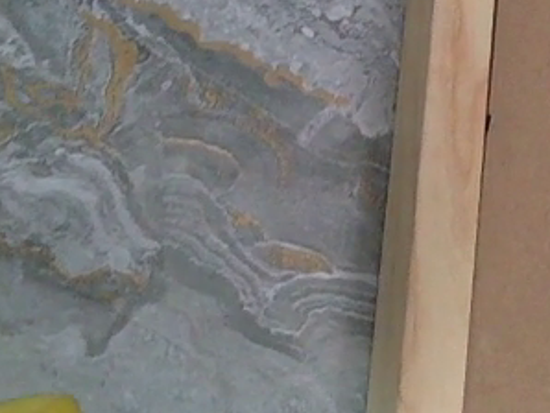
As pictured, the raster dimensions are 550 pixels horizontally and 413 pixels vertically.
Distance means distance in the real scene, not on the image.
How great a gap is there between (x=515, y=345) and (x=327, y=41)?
0.270 feet

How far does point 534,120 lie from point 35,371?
0.122 metres

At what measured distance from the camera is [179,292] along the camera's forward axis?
14.0 centimetres

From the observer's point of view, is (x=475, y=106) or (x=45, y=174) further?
(x=475, y=106)

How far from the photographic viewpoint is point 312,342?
0.147m

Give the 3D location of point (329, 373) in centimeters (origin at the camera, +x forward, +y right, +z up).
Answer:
(14.8, 1.1, -3.4)

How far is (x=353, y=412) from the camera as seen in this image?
14.9 centimetres

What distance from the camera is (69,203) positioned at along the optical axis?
0.135 metres

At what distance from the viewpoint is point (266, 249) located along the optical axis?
146 mm

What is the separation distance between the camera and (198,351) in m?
0.140

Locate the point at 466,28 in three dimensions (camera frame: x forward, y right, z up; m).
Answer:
(0.158, 0.043, 0.040)

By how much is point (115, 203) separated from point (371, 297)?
0.055 metres

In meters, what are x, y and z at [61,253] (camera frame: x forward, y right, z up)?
(0.134, -0.037, -0.008)

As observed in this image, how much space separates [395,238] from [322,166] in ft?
0.072

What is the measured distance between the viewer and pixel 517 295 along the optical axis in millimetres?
167

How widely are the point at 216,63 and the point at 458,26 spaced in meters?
0.055

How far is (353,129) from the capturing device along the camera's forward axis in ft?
0.503

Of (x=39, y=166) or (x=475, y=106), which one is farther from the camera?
(x=475, y=106)

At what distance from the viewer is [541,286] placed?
0.554 feet
